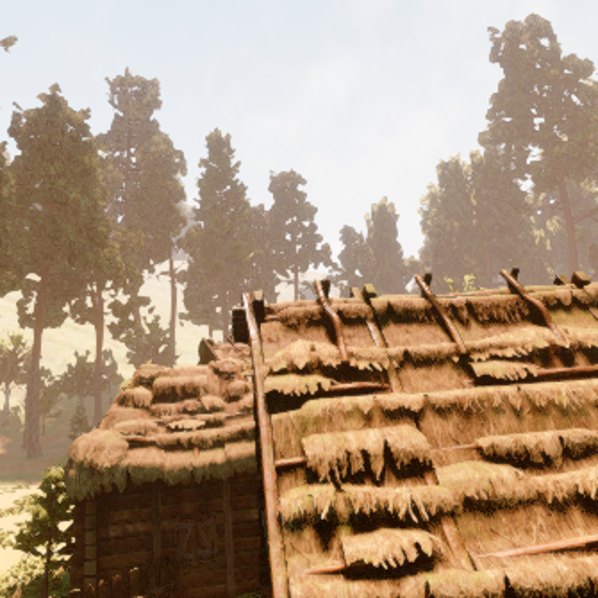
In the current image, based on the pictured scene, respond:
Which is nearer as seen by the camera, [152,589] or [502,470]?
[502,470]

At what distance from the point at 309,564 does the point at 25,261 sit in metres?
43.5

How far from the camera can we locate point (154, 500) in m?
16.5

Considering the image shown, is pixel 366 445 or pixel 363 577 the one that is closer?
pixel 363 577

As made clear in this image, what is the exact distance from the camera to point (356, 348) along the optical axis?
9558 mm

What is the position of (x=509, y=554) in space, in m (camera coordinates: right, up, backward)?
(2.37, -2.85, -6.94)

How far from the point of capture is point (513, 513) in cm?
740

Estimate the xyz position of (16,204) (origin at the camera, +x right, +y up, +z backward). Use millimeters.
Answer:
(-22063, 7477, -42989)

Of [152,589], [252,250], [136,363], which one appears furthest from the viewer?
[252,250]

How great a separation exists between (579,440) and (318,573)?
4058 millimetres

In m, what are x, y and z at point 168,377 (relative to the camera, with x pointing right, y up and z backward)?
(-4.21, -2.42, -18.38)

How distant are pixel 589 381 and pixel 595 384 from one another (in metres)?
0.11

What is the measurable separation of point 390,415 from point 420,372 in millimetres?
1194

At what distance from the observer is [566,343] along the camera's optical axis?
967 centimetres

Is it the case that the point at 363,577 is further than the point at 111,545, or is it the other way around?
the point at 111,545

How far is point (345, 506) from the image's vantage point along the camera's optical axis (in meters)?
7.29

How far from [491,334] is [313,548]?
4.98 metres

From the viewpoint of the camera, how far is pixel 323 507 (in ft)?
23.5

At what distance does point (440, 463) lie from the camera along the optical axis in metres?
8.03

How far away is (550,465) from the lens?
802 centimetres

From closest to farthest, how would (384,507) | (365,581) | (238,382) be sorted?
(365,581) → (384,507) → (238,382)

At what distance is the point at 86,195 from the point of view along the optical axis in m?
47.4

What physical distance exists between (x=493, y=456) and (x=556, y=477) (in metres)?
0.78
